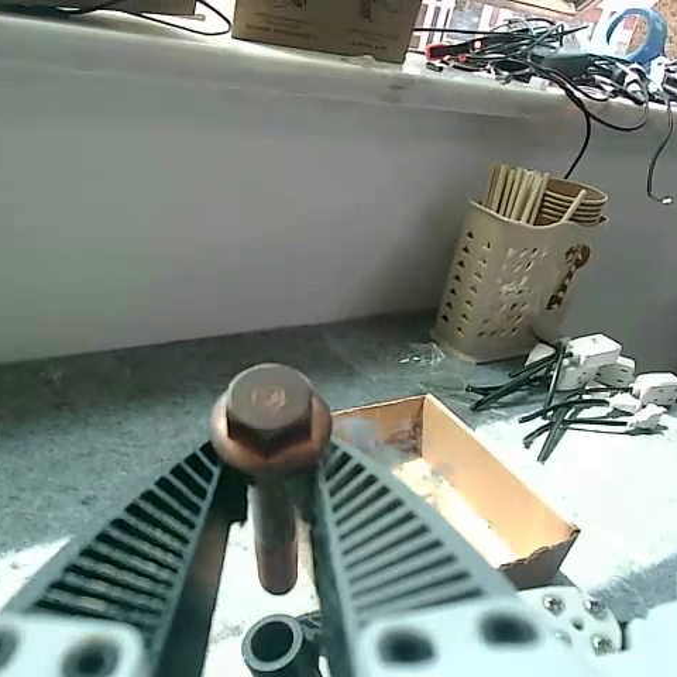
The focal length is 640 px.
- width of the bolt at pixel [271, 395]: 1.5 centimetres
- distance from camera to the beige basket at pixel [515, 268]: 61.9 centimetres
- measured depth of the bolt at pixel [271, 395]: 11.6 centimetres
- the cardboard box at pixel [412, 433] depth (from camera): 51.9 centimetres
